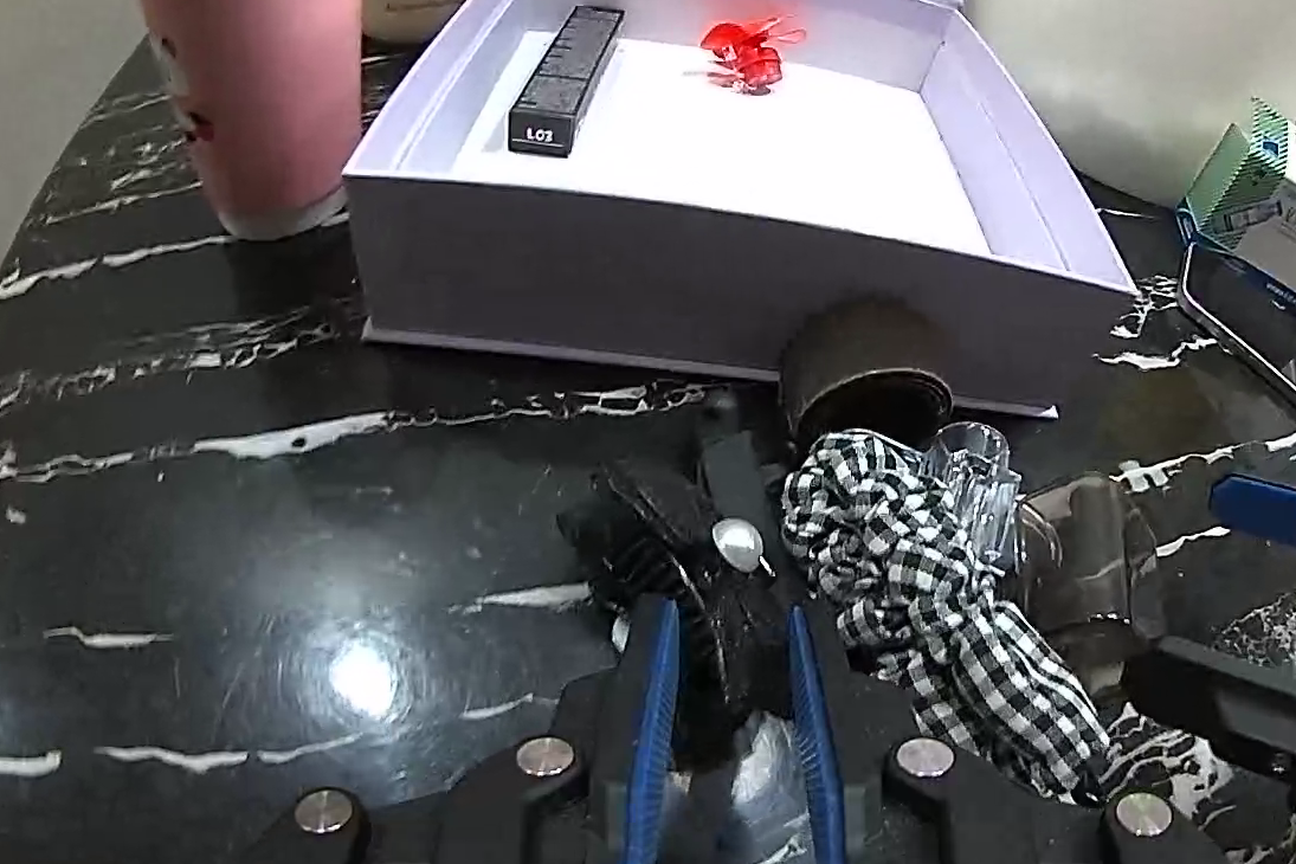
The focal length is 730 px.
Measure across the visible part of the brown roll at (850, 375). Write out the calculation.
True size: about 4.3 cm
Endpoints: (781, 381), (942, 368)
Size in the image = sqrt((942 - 781)^2 + (381 - 368)^2) = 162 px
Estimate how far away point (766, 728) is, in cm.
15.5
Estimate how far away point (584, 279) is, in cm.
18.3
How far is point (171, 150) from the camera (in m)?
0.235
